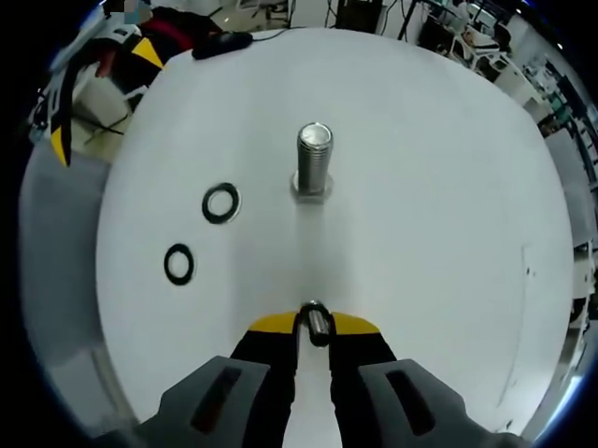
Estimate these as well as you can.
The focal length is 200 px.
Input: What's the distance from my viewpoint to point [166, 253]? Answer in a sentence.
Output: Point [166, 253] appears at a camera distance of 14.1 centimeters.
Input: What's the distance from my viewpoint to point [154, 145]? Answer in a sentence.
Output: Point [154, 145] appears at a camera distance of 16.6 centimeters.
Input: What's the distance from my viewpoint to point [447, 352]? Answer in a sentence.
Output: Point [447, 352] appears at a camera distance of 12.4 centimeters.
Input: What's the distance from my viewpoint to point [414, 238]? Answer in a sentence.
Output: Point [414, 238] appears at a camera distance of 14.7 centimeters.
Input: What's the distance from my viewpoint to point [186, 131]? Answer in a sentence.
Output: Point [186, 131] appears at a camera distance of 16.8 centimeters.
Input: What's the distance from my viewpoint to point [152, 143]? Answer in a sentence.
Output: Point [152, 143] appears at a camera distance of 16.7 centimeters.
